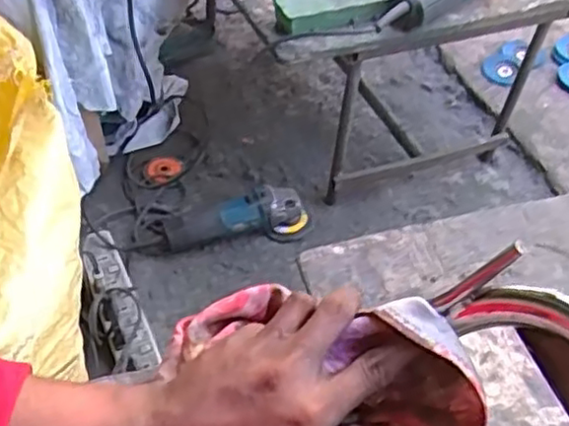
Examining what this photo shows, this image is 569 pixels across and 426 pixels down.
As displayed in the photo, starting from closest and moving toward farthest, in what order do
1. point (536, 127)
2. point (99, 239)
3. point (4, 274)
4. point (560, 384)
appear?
point (560, 384) → point (4, 274) → point (99, 239) → point (536, 127)

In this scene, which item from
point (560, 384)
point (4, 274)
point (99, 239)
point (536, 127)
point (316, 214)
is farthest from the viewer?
point (536, 127)

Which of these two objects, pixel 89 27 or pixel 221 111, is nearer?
pixel 89 27

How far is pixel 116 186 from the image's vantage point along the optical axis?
4.276 ft

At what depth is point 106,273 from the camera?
1108 mm

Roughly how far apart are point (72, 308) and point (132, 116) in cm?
48.6

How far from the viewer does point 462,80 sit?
5.134ft

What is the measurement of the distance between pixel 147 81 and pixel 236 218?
1.104ft

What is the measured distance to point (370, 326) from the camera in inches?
13.87

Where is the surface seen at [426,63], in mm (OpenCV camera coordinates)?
(326, -344, 1615)

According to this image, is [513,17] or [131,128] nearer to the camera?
[513,17]

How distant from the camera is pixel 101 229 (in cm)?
121.3

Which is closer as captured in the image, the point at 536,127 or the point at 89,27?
the point at 89,27

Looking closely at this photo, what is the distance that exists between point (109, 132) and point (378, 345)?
111.5 cm

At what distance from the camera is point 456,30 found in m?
1.05

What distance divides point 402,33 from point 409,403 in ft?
2.46

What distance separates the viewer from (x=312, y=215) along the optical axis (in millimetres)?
1289

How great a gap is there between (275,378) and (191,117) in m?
1.20

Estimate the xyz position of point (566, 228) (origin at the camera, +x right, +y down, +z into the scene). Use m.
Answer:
(0.279, 0.015, 0.703)

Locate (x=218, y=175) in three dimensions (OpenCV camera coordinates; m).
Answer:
(-0.131, -0.075, 1.358)

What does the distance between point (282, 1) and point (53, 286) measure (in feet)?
1.69

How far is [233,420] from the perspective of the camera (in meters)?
0.32

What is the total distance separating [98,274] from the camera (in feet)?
3.59
